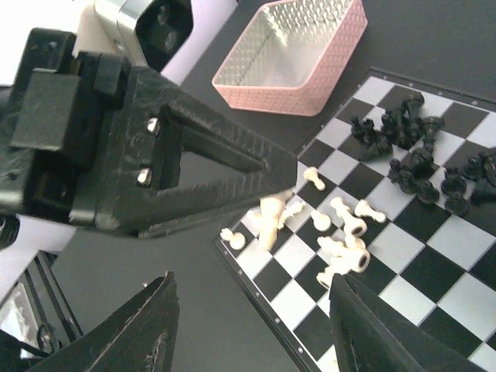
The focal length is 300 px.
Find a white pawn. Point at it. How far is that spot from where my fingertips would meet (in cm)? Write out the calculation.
Where the fingertips would meet: pixel (253, 292), depth: about 9.6 cm
White pawn: pixel (236, 239), depth: about 32.6 cm
Ahead = object depth - fingertip depth = 32.6 - 9.6 = 23.0 cm
Right of the fingertips: about -1.1 cm
Down from the fingertips: about 2.3 cm
Straight-line distance = sqrt(ahead^2 + right^2 + down^2) = sqrt(23.0^2 + (-1.1)^2 + 2.3^2) = 23.1 cm
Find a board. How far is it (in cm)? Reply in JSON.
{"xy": [431, 269], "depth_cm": 22.6}
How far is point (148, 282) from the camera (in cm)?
40.1
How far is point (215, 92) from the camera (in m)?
0.537
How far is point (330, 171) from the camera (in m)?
0.313
